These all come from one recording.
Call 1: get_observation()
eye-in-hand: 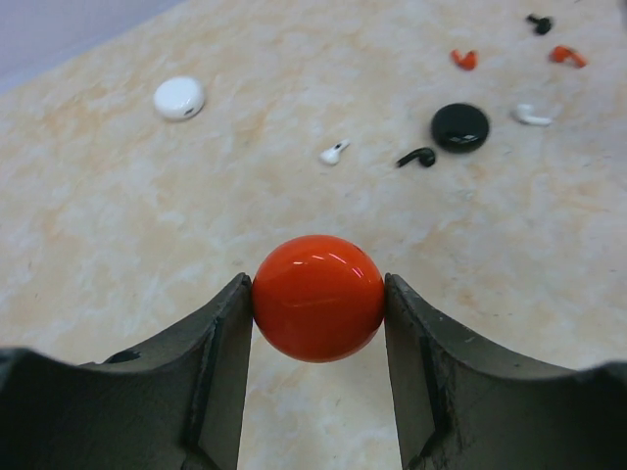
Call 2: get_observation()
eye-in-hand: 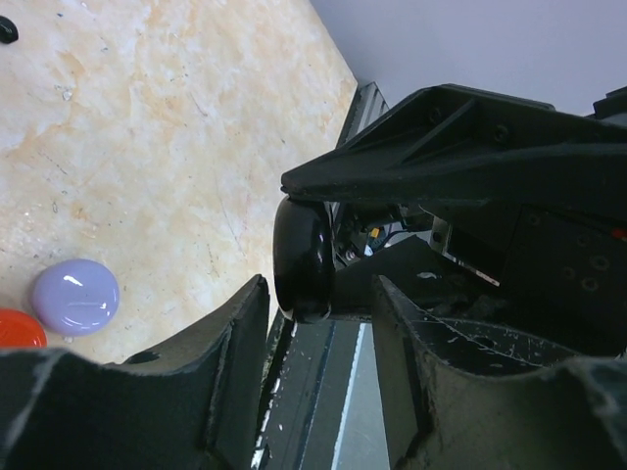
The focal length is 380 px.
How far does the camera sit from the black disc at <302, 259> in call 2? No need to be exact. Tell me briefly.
Estimated at 5 in.
